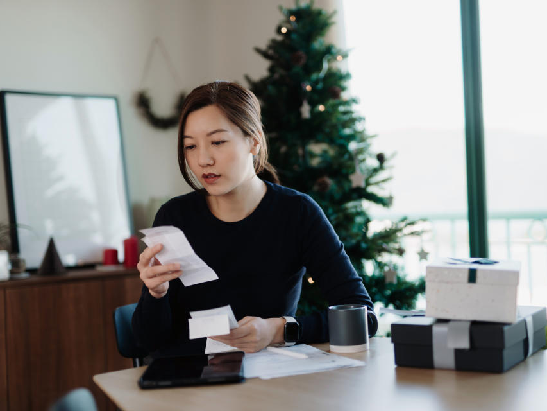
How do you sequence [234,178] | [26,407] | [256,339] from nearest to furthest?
1. [256,339]
2. [234,178]
3. [26,407]

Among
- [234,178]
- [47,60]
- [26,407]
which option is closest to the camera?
[234,178]

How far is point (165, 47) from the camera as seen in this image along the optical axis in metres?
3.75

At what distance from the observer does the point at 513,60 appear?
128 inches

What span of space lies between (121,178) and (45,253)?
73 cm

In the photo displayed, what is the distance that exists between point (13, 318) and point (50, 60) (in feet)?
4.86

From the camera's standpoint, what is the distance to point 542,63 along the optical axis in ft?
10.5

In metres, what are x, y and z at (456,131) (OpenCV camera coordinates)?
(1.09, -0.44, 3.37)

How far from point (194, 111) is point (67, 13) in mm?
2221

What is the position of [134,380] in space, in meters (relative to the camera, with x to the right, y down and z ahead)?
(-0.28, 0.35, 1.13)

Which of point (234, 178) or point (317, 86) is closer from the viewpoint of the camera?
point (234, 178)

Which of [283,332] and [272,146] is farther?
[272,146]

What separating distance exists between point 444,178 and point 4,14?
305cm

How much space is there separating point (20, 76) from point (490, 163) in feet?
8.53

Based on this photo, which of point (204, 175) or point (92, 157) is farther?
point (92, 157)

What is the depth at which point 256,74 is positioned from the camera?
376cm

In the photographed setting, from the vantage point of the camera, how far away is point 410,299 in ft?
8.98

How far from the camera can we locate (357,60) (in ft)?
11.8

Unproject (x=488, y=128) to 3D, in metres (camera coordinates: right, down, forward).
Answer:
(1.12, -0.40, 2.96)

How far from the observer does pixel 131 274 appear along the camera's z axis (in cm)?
298

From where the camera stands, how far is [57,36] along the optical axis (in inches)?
129

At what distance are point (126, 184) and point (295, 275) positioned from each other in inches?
79.9

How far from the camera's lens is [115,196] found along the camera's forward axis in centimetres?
336
